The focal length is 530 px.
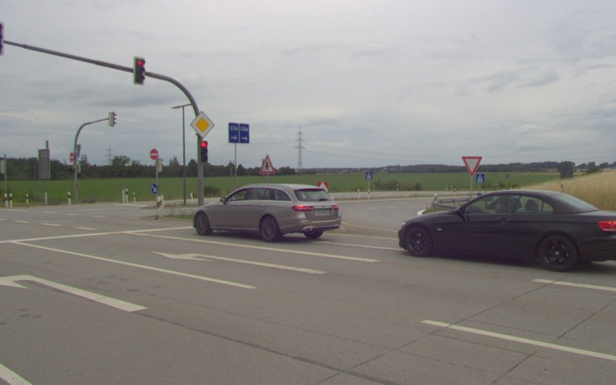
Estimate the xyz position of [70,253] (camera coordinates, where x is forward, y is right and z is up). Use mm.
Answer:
(11834, -5227, -1303)

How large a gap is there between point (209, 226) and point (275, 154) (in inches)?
432

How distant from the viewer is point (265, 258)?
10.6 m

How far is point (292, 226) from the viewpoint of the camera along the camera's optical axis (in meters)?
13.2

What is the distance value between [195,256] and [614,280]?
7765 mm

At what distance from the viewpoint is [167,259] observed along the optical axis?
34.8 ft

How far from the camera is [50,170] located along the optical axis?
4277 cm

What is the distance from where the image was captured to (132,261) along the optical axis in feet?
34.7

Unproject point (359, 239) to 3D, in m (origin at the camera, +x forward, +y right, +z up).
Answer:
(14.42, 1.41, -1.26)

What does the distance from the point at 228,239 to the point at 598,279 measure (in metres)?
9.53

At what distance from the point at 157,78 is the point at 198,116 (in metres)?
2.32

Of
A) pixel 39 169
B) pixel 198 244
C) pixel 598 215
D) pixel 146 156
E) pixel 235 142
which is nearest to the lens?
pixel 598 215

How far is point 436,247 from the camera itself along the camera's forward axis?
34.2ft

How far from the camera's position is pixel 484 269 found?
9.09 meters

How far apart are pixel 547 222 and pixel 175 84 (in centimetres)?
1700

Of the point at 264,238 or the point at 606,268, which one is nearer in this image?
the point at 606,268

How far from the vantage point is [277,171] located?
93.4 ft

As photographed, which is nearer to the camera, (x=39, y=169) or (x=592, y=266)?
(x=592, y=266)

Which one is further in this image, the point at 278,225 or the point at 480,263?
the point at 278,225

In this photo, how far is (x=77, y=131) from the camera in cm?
4142

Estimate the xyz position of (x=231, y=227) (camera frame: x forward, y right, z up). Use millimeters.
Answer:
(14657, -2109, -928)

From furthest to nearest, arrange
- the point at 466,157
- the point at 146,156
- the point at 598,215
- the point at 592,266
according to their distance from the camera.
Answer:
the point at 146,156 > the point at 466,157 > the point at 592,266 > the point at 598,215

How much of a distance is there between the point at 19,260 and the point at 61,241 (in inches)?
159
